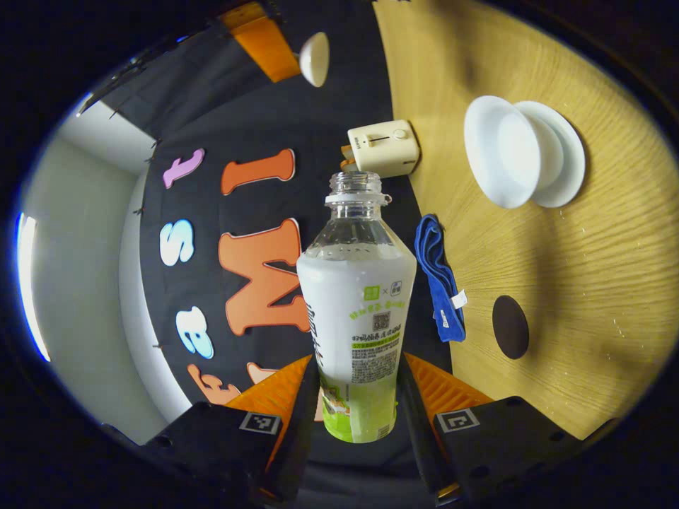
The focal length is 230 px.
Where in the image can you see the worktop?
(610, 283)

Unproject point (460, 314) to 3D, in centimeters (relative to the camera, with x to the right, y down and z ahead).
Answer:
(22.7, 13.0, 36.8)

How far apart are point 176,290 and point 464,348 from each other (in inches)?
35.63

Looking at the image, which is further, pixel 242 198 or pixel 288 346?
pixel 242 198

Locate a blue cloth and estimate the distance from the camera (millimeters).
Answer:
(438,279), 419 millimeters

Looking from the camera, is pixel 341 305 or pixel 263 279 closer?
pixel 341 305

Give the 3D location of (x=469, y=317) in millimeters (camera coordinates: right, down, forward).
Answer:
(225, 125, 331)

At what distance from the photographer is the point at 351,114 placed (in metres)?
0.556

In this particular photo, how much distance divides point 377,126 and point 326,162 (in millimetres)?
268

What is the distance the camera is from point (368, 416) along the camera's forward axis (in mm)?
101

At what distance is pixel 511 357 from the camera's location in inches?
7.28

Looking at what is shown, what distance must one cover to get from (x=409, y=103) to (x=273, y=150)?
447 mm

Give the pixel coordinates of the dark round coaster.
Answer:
[510,326]

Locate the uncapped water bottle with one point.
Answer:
(356,304)

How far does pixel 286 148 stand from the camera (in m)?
0.629

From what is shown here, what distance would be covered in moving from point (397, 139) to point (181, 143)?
903 mm

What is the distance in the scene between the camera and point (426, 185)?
1.445 feet

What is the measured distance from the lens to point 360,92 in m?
0.513

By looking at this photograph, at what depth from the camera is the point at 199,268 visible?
0.669 m

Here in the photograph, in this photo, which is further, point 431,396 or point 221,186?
point 221,186

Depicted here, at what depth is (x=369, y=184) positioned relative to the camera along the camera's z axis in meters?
0.092

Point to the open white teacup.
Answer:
[504, 152]
